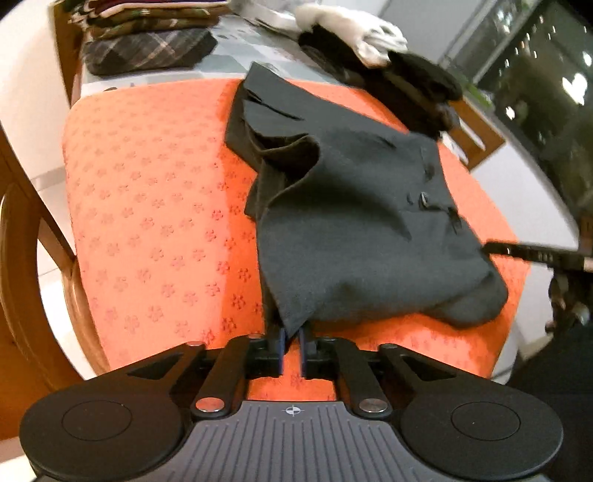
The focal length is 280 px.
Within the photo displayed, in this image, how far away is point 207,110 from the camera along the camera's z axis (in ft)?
0.996

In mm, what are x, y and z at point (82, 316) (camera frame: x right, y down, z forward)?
(-396, 110, 407)

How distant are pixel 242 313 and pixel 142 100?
0.961 ft

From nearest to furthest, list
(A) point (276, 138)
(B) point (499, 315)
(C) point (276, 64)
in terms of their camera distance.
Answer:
(A) point (276, 138), (B) point (499, 315), (C) point (276, 64)

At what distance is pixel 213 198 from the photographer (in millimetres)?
235

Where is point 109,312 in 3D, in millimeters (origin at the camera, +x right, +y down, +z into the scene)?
(-120, 35, 152)

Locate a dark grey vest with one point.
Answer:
(356, 223)

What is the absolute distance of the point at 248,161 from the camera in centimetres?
27.5

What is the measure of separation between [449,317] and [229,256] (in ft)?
0.748

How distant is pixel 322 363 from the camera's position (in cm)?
9.6

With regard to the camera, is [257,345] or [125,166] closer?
[257,345]

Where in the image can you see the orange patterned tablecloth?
(156, 223)

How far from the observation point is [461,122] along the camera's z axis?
40.96 inches

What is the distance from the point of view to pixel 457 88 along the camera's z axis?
0.468m

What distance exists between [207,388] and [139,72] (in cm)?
45.2

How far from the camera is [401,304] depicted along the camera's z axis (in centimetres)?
21.1

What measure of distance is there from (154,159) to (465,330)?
1.263ft

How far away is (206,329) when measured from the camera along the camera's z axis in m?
0.175

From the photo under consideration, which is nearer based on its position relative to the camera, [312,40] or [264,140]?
[264,140]
